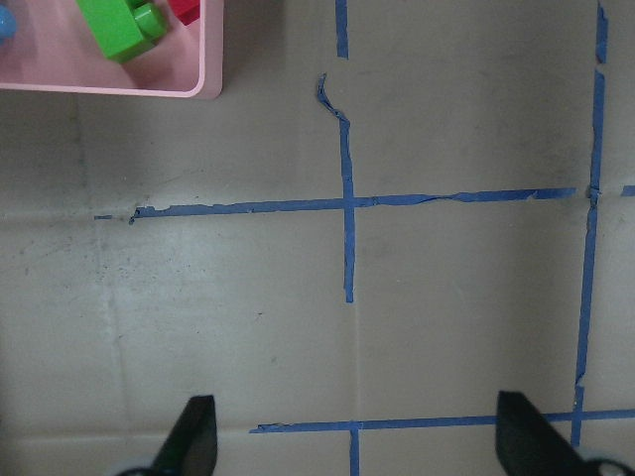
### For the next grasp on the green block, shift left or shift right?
left

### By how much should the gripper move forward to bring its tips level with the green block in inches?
9.6

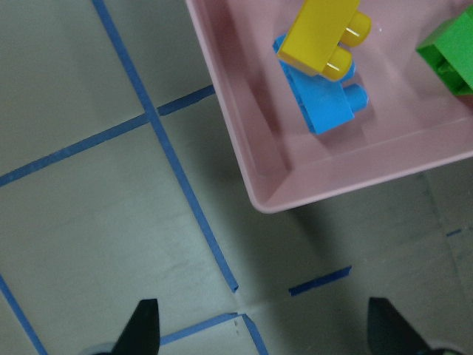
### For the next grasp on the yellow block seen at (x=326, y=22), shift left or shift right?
right

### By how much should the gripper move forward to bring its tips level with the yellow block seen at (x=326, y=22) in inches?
5.5

